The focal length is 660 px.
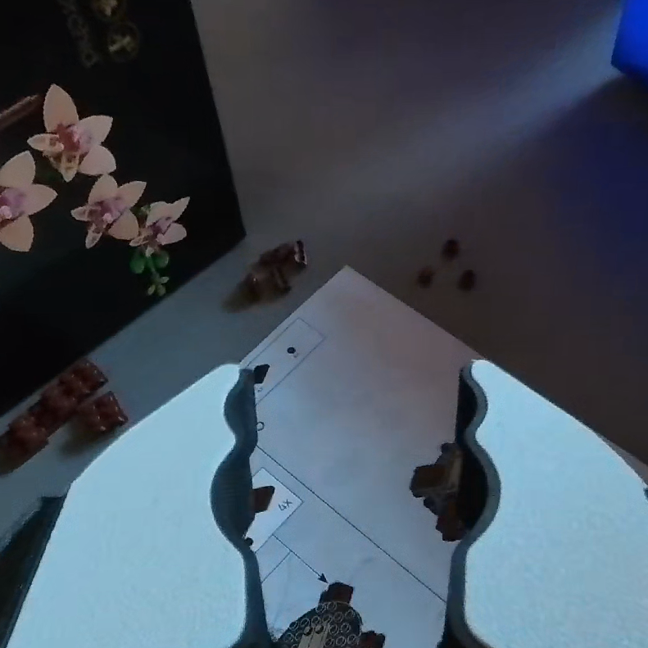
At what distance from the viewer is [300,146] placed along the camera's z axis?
37.6 cm

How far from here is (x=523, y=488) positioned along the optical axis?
8.9 centimetres

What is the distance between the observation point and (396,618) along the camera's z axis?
0.23 meters

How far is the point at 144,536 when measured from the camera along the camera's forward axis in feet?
0.28

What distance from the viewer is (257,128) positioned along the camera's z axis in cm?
38.6

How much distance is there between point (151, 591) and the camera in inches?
2.97

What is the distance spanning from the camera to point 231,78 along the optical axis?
1.350ft

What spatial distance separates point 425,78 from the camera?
0.40 m

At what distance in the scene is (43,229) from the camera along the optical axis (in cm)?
25.1
